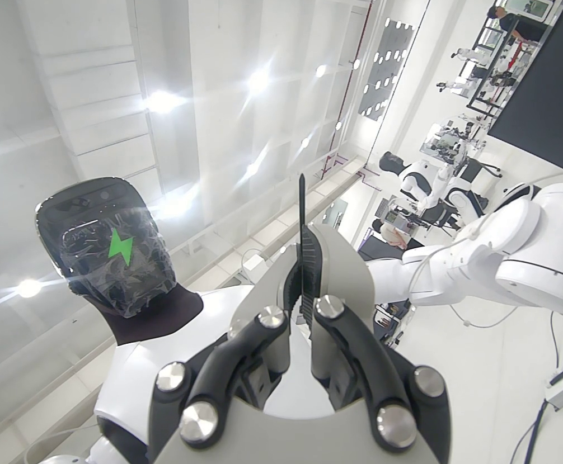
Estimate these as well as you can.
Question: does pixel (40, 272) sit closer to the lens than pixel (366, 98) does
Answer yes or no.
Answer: yes

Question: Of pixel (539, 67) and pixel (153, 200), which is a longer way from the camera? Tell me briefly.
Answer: Pixel (153, 200), by depth.

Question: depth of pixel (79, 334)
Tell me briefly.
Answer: The depth is 3.28 m.

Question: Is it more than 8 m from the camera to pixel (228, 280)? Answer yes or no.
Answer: no

